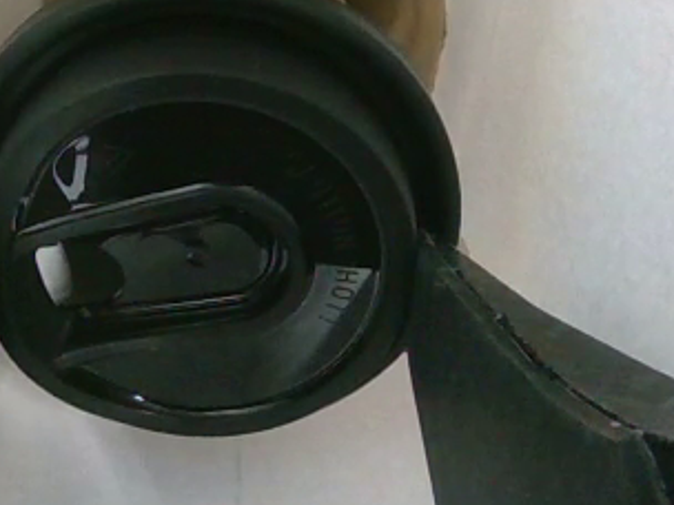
Tell me the distance from the camera to the spot at pixel <45, 315>. (in millimeters) A rough figure will do. Don't use digits. Answer: One hundred forty millimetres
Please report the distance between the lens and the spot at pixel <444, 289>. (in millimeters) A rough figure will do. Don't use digits. Answer: One hundred twenty-six millimetres
Camera distance of the spot at pixel <415, 147> (millimeters)? A rough figure will do. Don't use digits. Answer: One hundred forty-seven millimetres
Is distance camera to the spot at pixel <422, 311> smaller than 200 millimetres? (Y/N) Answer: Y
If you stretched a string from the spot at pixel <269, 297> straight to the spot at pixel <444, 289>, how long would it be (millimeters)? A rough figure will do. Don't use digits. Answer: Thirty-three millimetres
Based on this photo, what's the distance between the spot at pixel <382, 231> and the spot at pixel <415, 147> (millimeters)? A rough figure will do. Don't use digits. Answer: Seventeen millimetres
How much distance separates the camera from the spot at pixel <269, 297> (millimeters)? A rough figure will do. Don't use digits. Answer: One hundred forty-five millimetres
Please tell me the depth of the spot at pixel <331, 96> as seen from the camera. (in millimeters) A rough figure will do. Don't use digits. Answer: One hundred thirty-four millimetres
